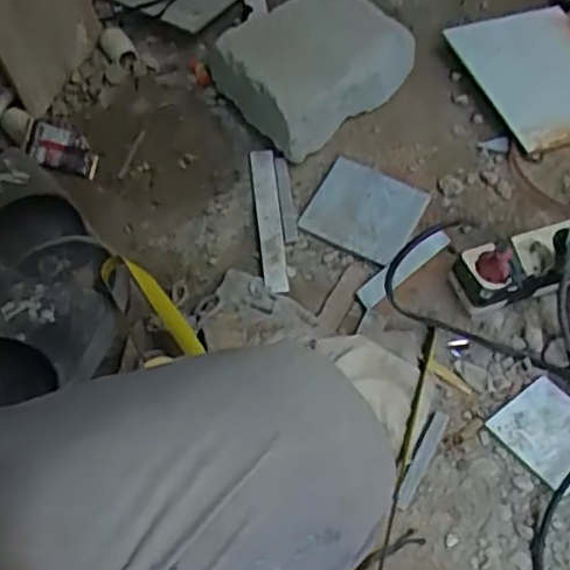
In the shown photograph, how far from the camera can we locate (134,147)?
0.872m

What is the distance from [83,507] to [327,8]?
0.751 metres

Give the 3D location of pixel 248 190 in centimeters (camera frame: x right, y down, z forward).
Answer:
(-4.3, -10.7, 83.6)

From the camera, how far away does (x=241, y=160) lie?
0.857 m

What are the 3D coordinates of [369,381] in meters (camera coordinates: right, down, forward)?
(0.078, 0.089, 0.670)

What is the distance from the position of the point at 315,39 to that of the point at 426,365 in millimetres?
405

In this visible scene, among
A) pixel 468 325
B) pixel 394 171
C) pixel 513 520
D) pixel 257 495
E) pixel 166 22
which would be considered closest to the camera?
pixel 257 495

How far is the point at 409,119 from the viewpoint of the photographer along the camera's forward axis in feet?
2.921

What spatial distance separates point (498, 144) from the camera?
890 millimetres

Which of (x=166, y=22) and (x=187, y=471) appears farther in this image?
(x=166, y=22)

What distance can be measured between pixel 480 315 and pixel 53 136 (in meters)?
0.520

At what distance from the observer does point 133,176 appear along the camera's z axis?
849mm

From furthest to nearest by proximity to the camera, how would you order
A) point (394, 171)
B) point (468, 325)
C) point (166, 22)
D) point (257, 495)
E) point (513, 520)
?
point (166, 22) → point (394, 171) → point (468, 325) → point (513, 520) → point (257, 495)

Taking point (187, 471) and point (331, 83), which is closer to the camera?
point (187, 471)

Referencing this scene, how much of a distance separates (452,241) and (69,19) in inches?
21.61

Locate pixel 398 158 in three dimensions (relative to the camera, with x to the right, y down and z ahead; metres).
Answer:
(0.130, -0.145, 0.853)

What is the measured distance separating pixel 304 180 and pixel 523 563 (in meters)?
0.460

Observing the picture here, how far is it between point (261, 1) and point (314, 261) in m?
0.416

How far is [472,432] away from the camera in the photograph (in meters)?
0.687

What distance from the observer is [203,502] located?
0.281 meters

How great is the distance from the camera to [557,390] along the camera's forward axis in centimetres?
70.6

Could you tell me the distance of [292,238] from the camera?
0.789 m
